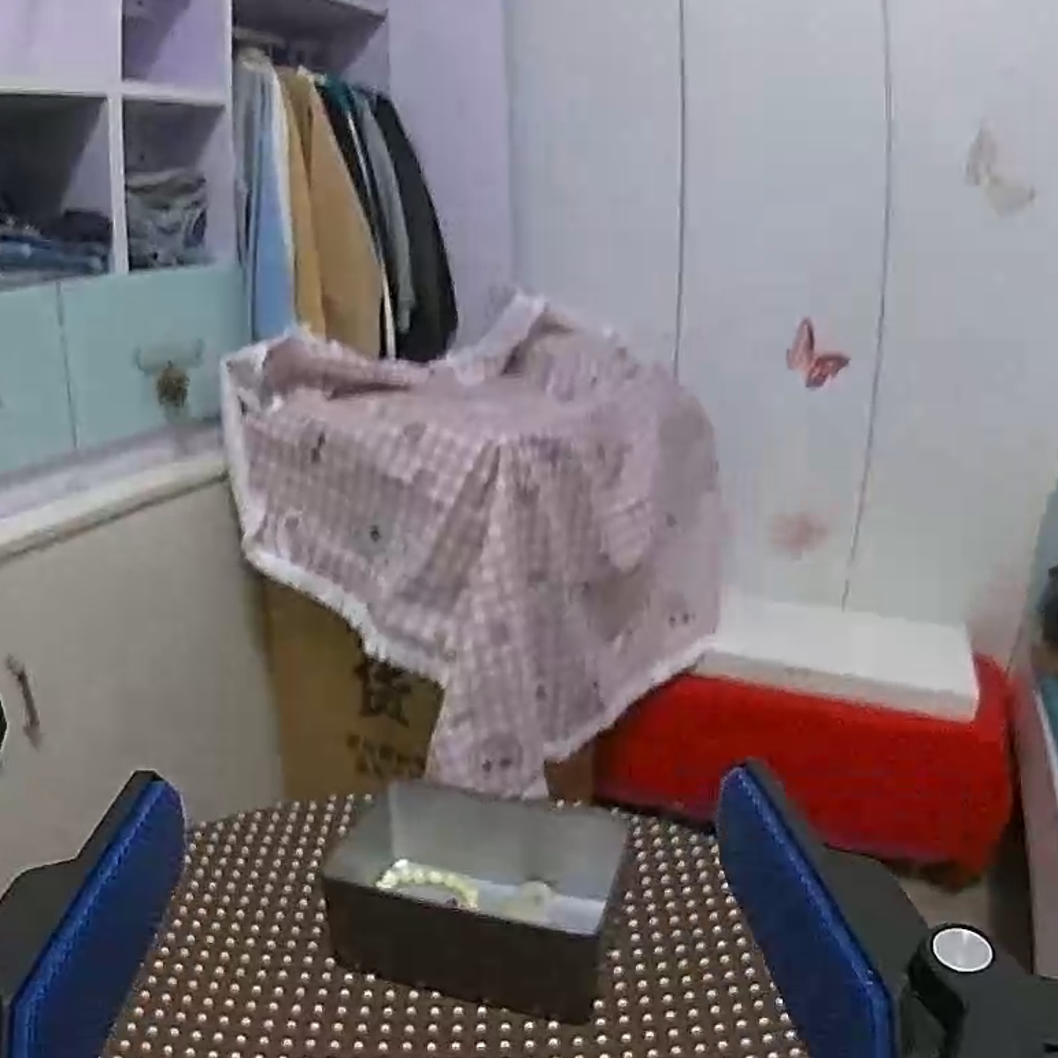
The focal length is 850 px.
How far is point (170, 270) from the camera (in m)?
1.184
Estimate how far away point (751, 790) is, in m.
0.110
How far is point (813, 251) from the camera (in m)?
1.404
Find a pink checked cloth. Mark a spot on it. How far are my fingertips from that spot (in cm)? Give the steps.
Where the fingertips would meet: at (448, 805), depth: about 12.9 cm
Pink checked cloth: at (506, 515), depth: about 103.0 cm
Forward = object depth - fingertip depth = 103.0 - 12.9 = 90.1 cm
Right of the fingertips: about 7.8 cm
Down from the fingertips: about -10.5 cm
Straight-line distance = sqrt(forward^2 + right^2 + down^2) = sqrt(90.1^2 + 7.8^2 + (-10.5)^2) = 91.0 cm
